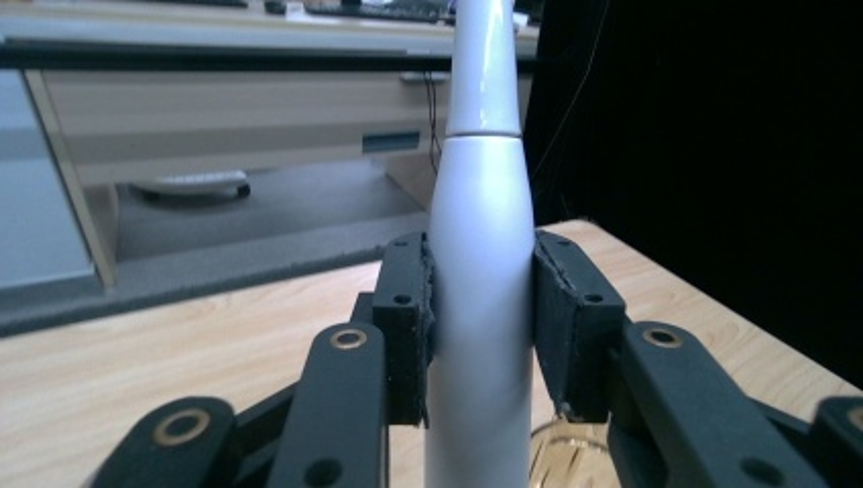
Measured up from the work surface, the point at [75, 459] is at 0.000 m.
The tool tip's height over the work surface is 0.216 m.
